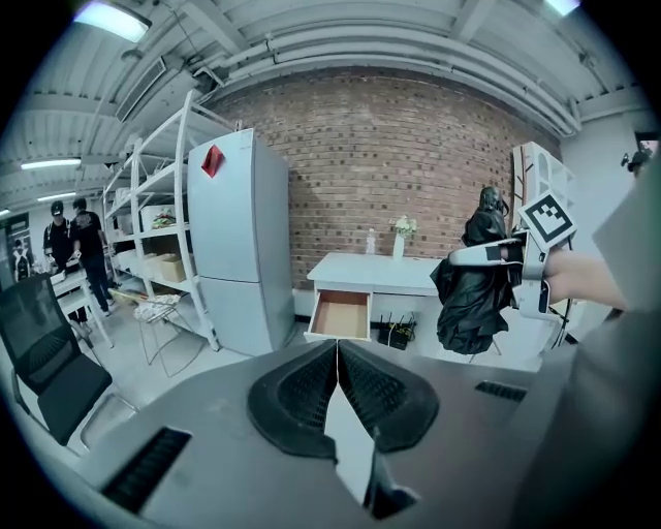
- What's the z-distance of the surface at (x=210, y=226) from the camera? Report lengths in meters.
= 0.742
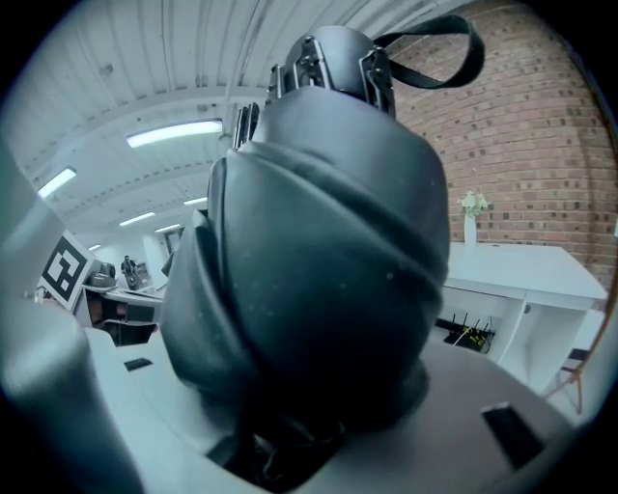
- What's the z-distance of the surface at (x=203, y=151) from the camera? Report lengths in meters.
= 2.153
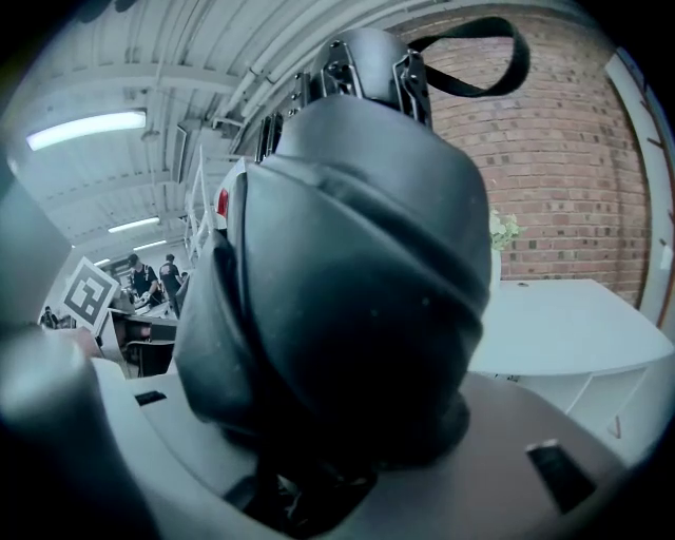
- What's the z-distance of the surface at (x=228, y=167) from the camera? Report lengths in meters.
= 1.024
